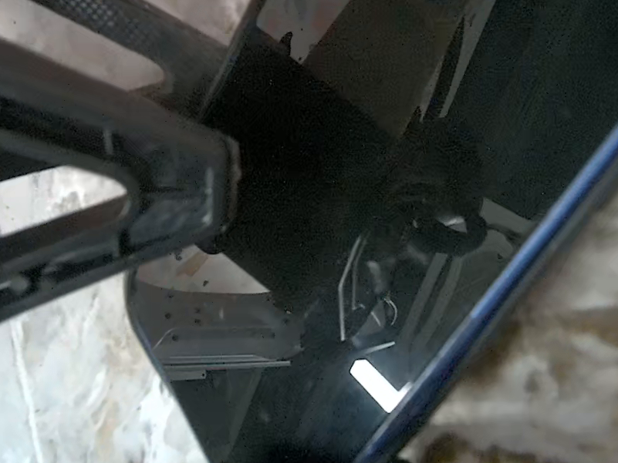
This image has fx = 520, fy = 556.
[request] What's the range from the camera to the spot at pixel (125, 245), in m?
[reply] about 0.080 m
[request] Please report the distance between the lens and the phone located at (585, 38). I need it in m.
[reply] about 0.076 m
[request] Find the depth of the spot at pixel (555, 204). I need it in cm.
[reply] about 7.6 cm
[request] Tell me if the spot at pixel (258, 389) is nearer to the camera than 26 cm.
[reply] yes
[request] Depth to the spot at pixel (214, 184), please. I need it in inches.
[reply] about 3.1 in
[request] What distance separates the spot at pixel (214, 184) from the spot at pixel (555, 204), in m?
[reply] about 0.051 m
